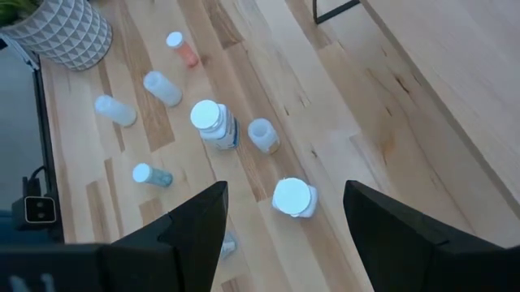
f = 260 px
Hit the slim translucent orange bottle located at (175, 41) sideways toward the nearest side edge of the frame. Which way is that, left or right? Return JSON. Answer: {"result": "left"}
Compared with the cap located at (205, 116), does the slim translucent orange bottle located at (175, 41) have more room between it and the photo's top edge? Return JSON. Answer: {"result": "no"}
